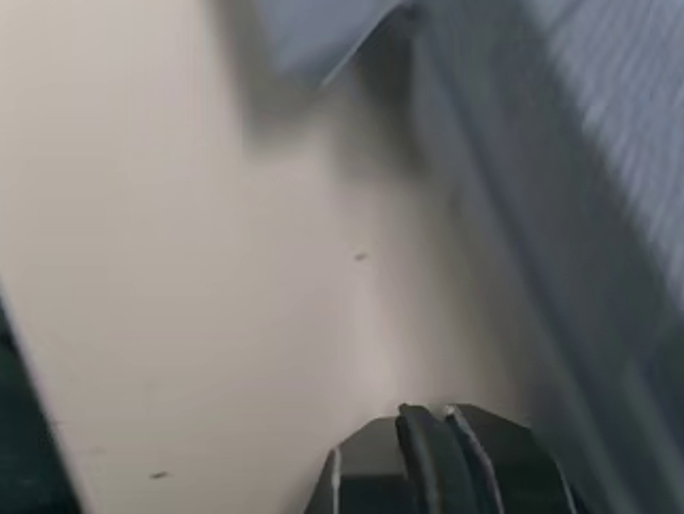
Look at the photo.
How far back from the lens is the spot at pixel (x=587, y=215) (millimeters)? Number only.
72
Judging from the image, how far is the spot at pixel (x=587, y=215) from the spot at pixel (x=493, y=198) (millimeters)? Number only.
27
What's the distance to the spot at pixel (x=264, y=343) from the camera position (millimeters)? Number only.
104
